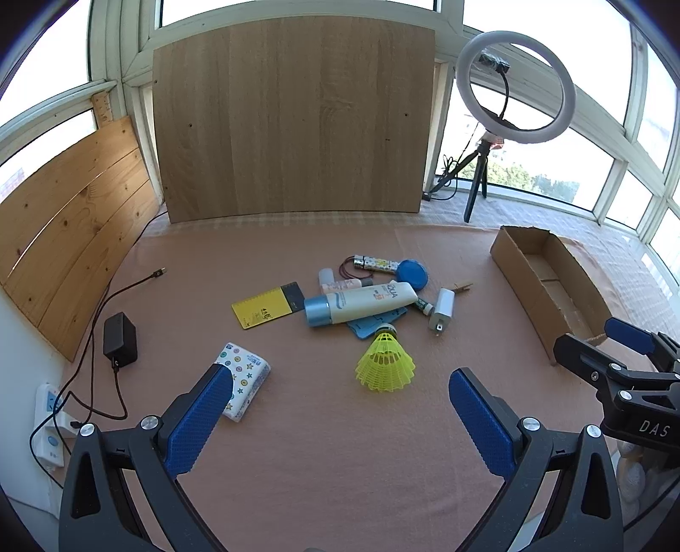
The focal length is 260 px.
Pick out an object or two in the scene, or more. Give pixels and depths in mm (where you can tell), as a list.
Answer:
- yellow card (262, 306): 343 mm
- blue round lid (411, 274): 373 mm
- white charger plug (442, 307): 312 mm
- empty cardboard box (548, 289)
- black power adapter (120, 339): 248 mm
- yellow shuttlecock (384, 364): 251 mm

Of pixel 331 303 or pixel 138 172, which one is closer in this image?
pixel 331 303

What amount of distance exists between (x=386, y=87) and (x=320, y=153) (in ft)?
0.60

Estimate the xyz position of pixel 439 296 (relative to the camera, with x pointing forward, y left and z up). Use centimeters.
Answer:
(32.9, -13.0, -0.8)

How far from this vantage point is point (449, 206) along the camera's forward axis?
0.56 m

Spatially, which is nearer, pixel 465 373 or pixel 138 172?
pixel 465 373

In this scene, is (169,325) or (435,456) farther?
(169,325)

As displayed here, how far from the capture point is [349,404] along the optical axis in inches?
10.29

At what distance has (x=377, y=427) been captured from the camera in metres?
0.24

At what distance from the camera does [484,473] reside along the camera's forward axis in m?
0.20

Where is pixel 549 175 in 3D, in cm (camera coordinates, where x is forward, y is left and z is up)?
(61.0, -70.4, 38.8)

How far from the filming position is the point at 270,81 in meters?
0.34

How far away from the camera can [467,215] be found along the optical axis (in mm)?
517

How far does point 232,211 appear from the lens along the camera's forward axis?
491mm

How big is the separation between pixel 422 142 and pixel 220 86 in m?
0.40

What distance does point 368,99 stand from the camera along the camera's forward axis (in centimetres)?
38.1

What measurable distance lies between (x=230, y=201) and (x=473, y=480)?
0.60 metres

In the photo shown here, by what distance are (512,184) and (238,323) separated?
83.9cm
